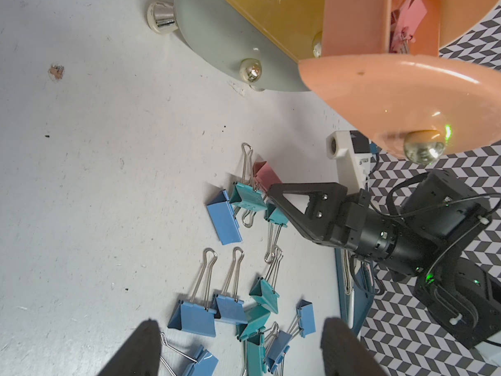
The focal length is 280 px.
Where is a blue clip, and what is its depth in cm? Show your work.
Pixel: (219, 209)
Endpoints: (215, 197), (232, 242)
Size in the image = sqrt((232 - 215)**2 + (242 - 197)**2) = 48 px
Real size ~ 5.7 cm
Depth = focal length * real size / size in the image = 280 * 5.7 / 48 = 33.2 cm
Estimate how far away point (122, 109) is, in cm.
24.1
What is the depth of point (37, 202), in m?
0.19
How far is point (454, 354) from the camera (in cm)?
66.2
